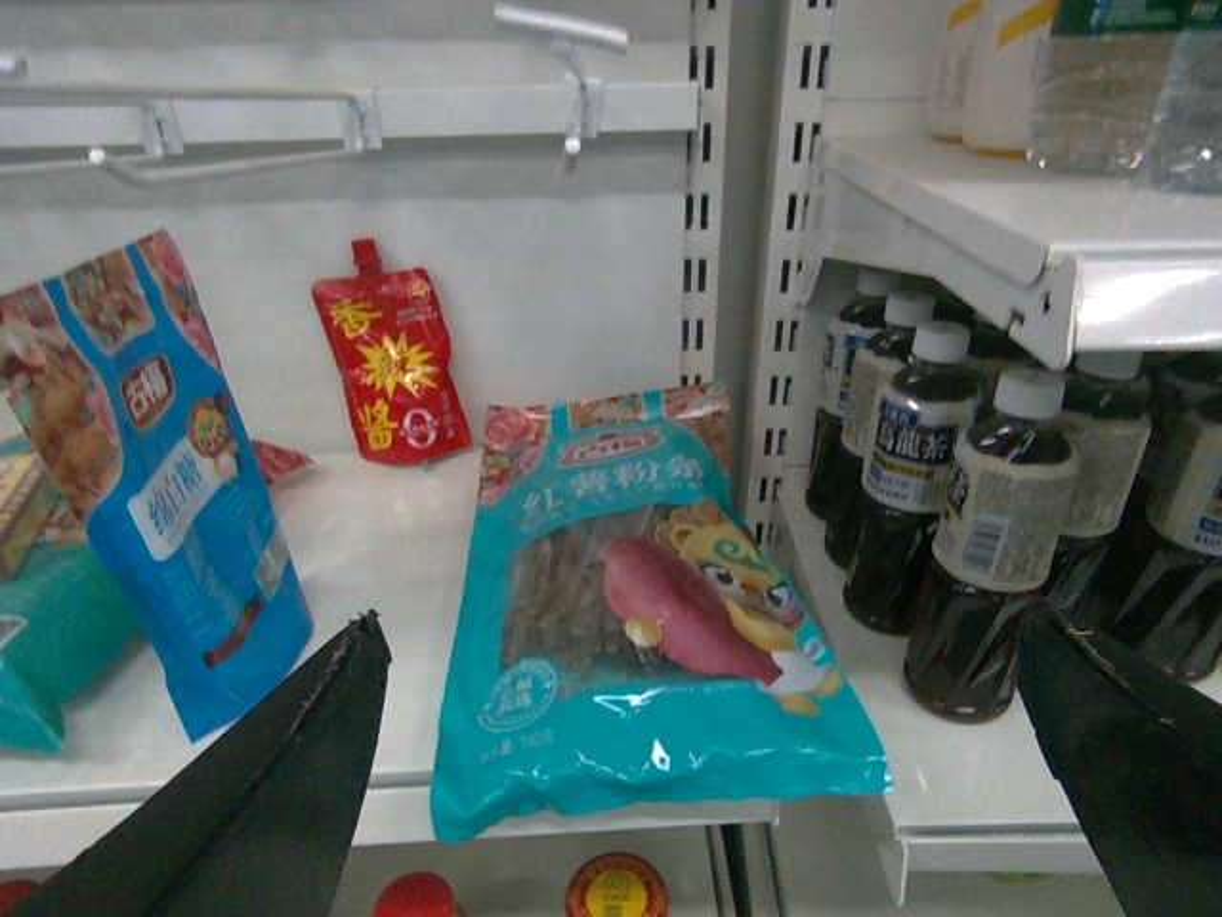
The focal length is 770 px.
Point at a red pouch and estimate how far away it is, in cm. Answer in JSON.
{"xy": [392, 365], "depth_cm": 59.7}
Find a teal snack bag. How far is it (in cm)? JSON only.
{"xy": [650, 612], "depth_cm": 39.4}
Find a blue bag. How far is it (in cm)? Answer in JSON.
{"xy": [163, 461], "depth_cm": 34.8}
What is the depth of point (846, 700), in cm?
36.0
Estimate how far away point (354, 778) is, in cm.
8.9
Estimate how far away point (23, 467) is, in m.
0.464
